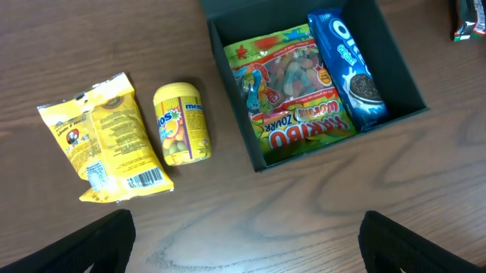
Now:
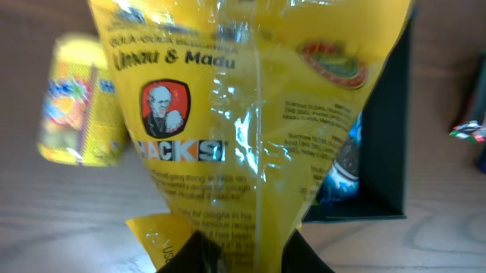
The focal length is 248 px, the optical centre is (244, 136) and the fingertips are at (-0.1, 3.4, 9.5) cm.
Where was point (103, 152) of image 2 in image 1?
[201, 146]
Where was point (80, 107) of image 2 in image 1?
[178, 122]
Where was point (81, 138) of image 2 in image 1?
[186, 141]
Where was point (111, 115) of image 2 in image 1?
[196, 122]
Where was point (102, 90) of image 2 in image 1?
[186, 108]
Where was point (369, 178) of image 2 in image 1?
[388, 95]
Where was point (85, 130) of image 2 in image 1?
[186, 135]
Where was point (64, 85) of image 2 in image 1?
[165, 114]
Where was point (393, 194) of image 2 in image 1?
[412, 96]
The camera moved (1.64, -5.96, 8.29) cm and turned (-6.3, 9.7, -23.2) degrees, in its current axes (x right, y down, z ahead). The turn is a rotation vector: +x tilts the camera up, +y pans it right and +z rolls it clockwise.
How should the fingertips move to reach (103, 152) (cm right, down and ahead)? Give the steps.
Same point in image 1: (201, 146)
Lens distortion: small
Without the rotation = (201, 146) rotated by (6.3, -9.7, 23.2) degrees = (162, 92)
Shift in y = 92 - 152 = -60 px
Pixels from centre = 92 - 136 = -44 px
Depth = (focal length * move down - pixels from centre * move ahead) / shift = (248 * (-5.96) - (-44) * 8.29) / (-60) = (-1478.08 - (-364.76)) / (-60) = -1113.32 / (-60) = 18.6 cm
Right of the camera ~ -10.7 cm
Down from the camera ~ 1.2 cm
Offset = (right, down, depth) - fingertips = (-10.7, 1.2, 18.6) - (-0.1, 3.4, 9.5) = (-10.6, -2.2, 9.1) cm
Between the fingers? no
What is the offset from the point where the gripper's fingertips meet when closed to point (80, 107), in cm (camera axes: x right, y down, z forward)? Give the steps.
Same point in image 1: (178, 122)
Lens distortion: small
Without the rotation = (178, 122) rotated by (6.3, -9.7, 23.2) degrees = (148, 58)
Shift in x = 148 - 80 = 68 px
Pixels from centre = 148 - 244 = -96 px
Depth = (focal length * move right - pixels from centre * move ahead) / shift = (248 * 1.64 - (-96) * 8.29) / 68 = (406.72 - (-795.84)) / 68 = 1202.56 / 68 = 17.7 cm
Right of the camera ~ -12.0 cm
Down from the camera ~ -2.1 cm
Offset = (right, down, depth) - fingertips = (-12.0, -2.1, 17.7) - (-0.1, 3.4, 9.5) = (-11.9, -5.5, 8.2) cm
Between the fingers? no
